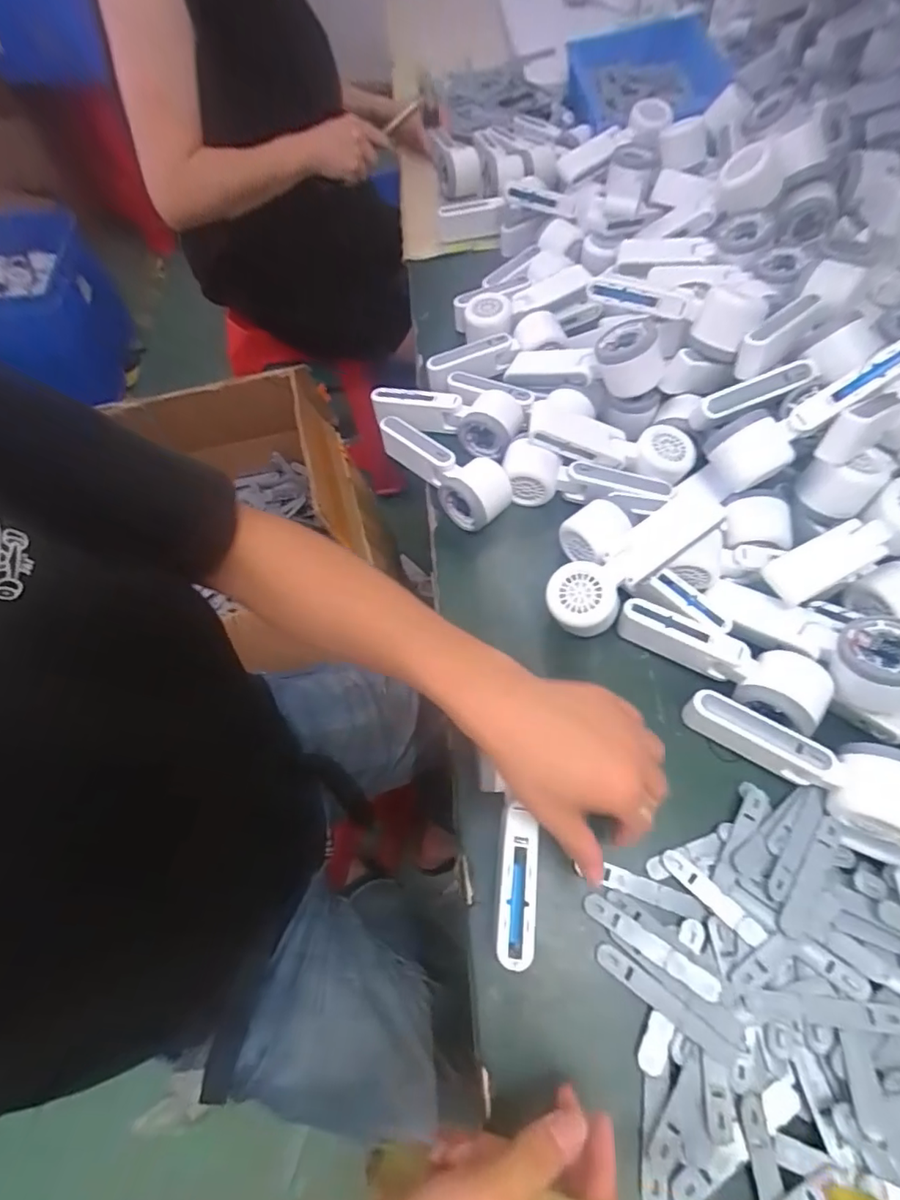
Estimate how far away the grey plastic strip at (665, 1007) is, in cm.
35.5
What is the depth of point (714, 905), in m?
0.380
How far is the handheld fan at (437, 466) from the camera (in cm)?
55.0
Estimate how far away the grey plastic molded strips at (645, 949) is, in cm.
36.8
